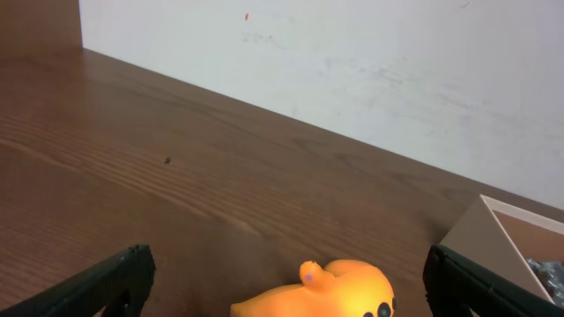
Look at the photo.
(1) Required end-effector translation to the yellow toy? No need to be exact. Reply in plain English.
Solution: Roughly 5 cm to the right, 11 cm down and 8 cm forward.
